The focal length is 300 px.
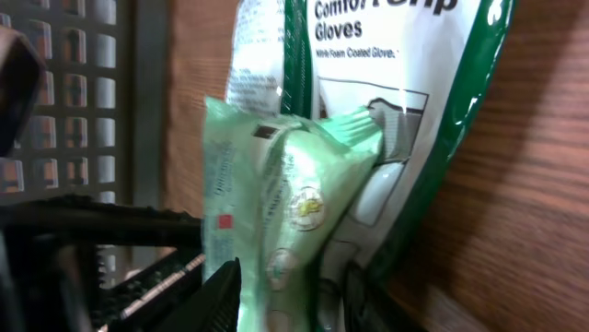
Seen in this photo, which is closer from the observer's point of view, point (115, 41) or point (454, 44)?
point (454, 44)

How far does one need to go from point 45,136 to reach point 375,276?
0.926 ft

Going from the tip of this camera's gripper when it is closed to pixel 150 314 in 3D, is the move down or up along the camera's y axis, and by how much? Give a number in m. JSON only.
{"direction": "down", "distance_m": 0.022}

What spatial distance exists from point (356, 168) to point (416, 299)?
2.04 inches

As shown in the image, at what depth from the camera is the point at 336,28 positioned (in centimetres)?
9.9

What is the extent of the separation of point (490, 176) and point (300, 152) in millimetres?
52

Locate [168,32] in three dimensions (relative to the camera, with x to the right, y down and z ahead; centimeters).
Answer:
(-11.8, -12.8, 28.6)

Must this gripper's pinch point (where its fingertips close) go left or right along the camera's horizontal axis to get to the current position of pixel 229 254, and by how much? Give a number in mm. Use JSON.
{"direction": "left", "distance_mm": 21}

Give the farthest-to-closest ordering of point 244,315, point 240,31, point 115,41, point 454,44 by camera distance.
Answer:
point 115,41 > point 240,31 > point 244,315 > point 454,44

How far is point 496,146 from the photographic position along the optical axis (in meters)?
0.079

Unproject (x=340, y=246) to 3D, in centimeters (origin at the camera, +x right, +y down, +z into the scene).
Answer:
(1.5, 2.4, 8.9)

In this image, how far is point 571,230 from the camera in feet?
0.224

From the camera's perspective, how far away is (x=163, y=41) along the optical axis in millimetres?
296

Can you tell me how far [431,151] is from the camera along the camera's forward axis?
0.078 m

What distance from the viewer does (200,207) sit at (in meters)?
0.241

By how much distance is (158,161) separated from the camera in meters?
0.324

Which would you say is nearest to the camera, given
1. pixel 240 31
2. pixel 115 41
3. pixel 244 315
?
pixel 244 315

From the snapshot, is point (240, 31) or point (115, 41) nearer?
point (240, 31)

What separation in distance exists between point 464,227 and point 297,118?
0.060 metres

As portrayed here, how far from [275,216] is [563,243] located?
2.82 inches

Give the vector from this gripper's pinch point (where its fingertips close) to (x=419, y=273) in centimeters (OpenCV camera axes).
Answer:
(4.2, 0.1, 0.2)

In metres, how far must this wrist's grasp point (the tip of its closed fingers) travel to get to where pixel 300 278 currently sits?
0.007

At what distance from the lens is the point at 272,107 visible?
5.28 inches

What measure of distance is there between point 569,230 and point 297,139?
7.0cm

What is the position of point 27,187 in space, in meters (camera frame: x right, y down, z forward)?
(-0.220, 0.019, 0.246)

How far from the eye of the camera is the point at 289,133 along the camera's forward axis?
92 millimetres

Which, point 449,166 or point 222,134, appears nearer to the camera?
point 449,166
